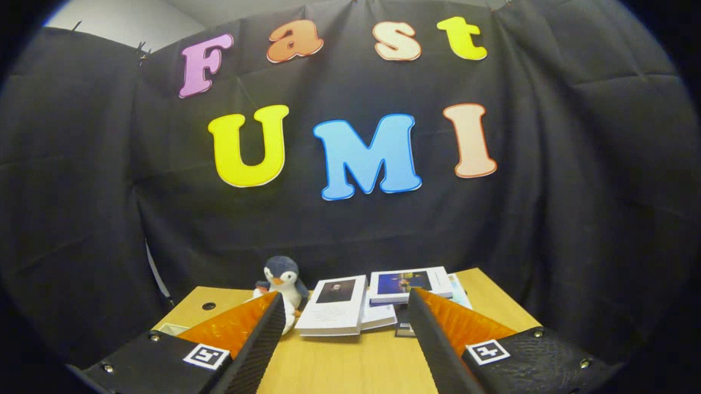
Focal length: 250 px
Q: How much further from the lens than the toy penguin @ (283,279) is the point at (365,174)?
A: 8 inches
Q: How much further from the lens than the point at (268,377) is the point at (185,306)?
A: 12 inches
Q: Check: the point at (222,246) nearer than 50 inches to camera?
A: Yes
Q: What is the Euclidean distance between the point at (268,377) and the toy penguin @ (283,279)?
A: 13 inches
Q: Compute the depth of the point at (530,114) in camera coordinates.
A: 31 inches
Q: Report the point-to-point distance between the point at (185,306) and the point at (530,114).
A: 65 inches
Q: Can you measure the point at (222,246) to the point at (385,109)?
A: 35 inches
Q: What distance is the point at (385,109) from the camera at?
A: 34 inches
